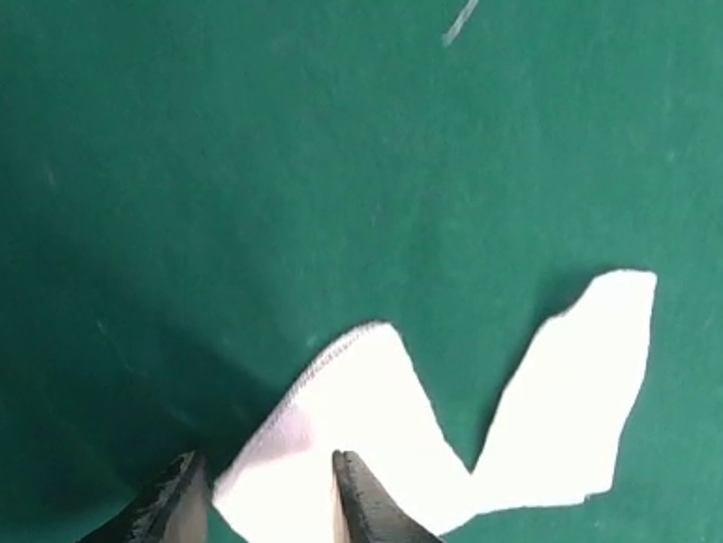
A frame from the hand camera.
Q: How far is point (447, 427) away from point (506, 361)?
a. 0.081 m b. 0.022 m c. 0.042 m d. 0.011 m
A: b
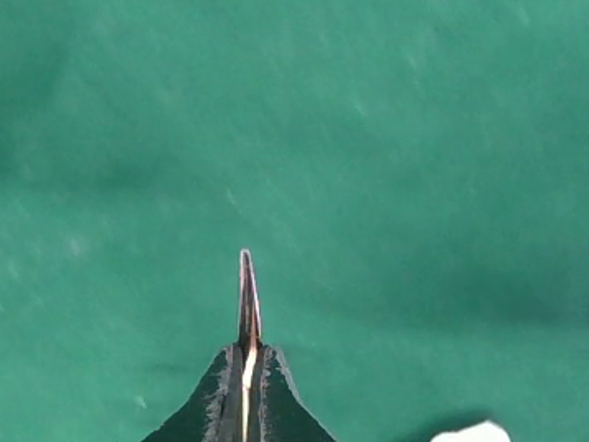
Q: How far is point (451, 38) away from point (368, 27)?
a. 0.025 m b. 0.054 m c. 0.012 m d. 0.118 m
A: a
